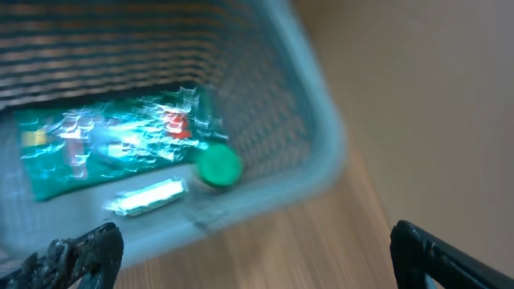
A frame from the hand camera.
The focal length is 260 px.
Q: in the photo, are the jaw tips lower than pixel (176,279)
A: no
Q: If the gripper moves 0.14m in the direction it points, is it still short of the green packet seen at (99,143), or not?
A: yes
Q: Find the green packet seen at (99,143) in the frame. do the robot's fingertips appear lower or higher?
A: lower
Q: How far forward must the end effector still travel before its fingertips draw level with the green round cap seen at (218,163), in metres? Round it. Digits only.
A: 0.28
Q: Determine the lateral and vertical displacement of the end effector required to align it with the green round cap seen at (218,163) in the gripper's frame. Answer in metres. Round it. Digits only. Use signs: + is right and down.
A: -0.06, 0.13
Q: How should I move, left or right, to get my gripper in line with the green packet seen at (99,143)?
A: left
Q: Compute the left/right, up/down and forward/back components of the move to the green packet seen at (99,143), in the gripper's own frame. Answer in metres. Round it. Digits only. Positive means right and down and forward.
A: -0.25, 0.11, 0.30
